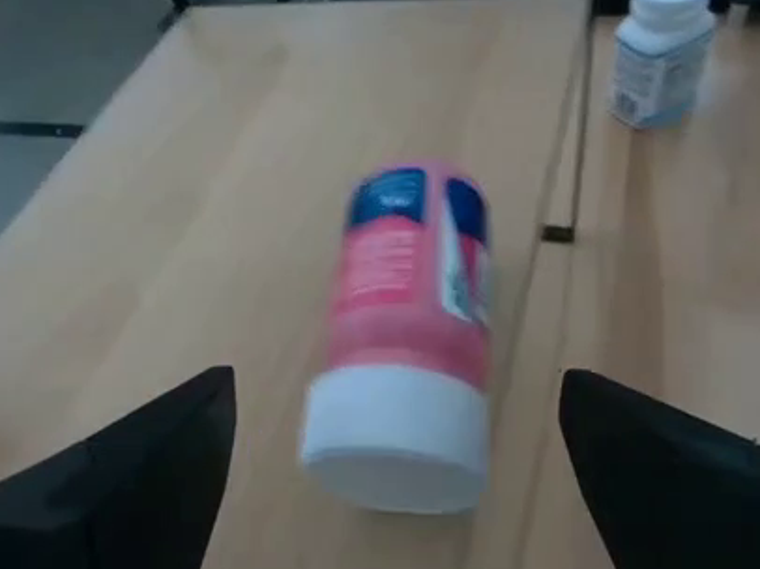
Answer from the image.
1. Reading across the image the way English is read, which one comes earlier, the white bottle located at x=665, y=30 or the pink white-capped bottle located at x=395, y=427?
The pink white-capped bottle
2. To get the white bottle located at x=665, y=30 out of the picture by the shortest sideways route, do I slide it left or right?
Right
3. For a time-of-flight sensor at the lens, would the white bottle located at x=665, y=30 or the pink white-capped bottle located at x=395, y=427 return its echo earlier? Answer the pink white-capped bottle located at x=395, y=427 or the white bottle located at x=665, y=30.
The pink white-capped bottle
